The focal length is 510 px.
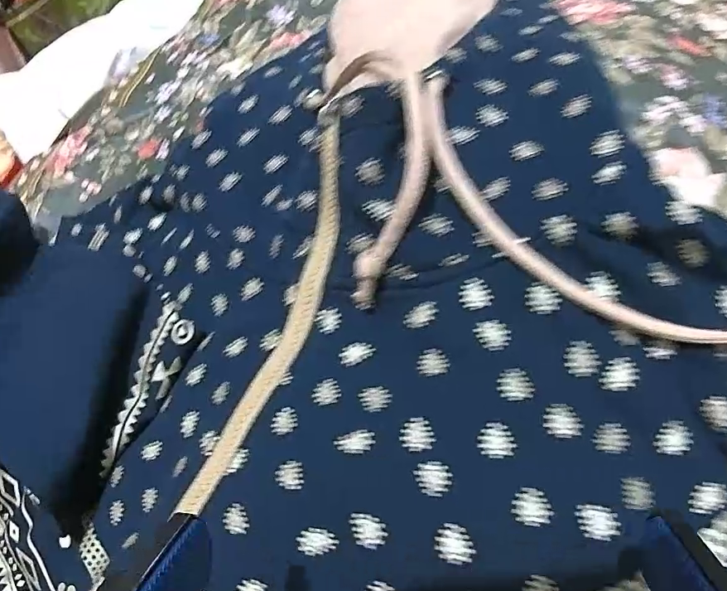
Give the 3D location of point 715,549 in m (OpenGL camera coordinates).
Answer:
(0.109, -0.077, -0.116)

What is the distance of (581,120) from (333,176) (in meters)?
0.113

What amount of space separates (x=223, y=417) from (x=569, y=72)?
0.733 feet

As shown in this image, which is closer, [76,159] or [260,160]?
[260,160]

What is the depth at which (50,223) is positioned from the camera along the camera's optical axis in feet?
1.115

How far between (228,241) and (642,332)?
8.39 inches

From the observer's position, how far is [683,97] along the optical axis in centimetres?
22.1

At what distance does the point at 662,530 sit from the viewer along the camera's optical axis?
87 mm

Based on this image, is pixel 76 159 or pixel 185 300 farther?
pixel 76 159

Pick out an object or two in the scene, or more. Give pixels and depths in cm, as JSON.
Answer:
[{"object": "floral bedspread", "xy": [710, 55], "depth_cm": 25.4}, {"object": "navy hoodie", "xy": [503, 387], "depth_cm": 17.2}]

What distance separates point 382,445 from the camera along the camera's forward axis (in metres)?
0.174

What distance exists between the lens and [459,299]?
196mm

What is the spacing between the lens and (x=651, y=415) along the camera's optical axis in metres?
0.149

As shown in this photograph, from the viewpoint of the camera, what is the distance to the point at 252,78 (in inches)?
12.58

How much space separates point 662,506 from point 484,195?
0.143 metres

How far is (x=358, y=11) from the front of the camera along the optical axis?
0.866 feet

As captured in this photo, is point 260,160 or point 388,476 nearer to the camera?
point 388,476

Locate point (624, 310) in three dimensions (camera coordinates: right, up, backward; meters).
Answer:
(0.093, -0.003, -0.165)
